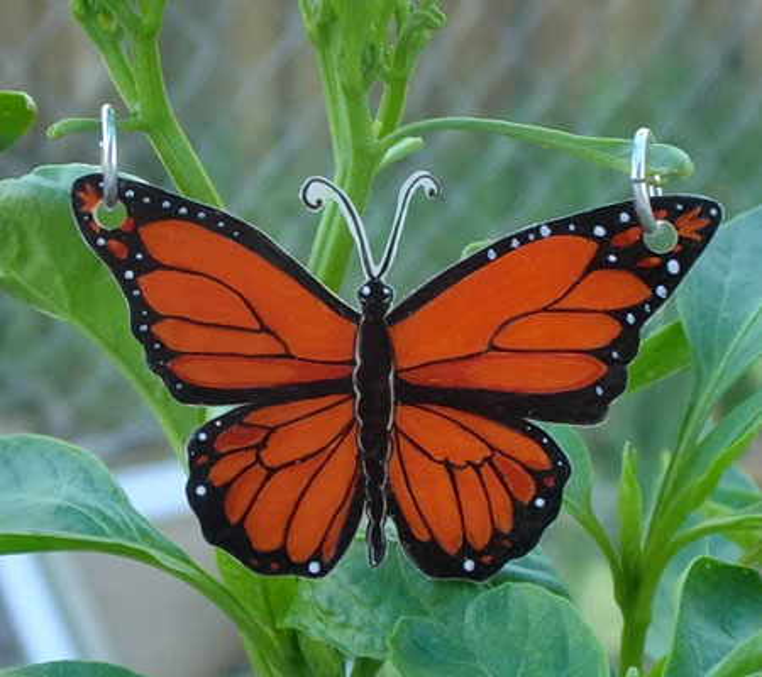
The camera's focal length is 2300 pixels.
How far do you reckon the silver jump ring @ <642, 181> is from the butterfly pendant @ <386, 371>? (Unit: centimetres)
2.9 cm
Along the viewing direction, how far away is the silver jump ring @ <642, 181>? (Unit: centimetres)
About 21.3 cm from the camera.
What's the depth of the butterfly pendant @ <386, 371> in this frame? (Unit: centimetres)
Depth: 21.3 cm.
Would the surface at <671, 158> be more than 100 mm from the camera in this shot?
Yes
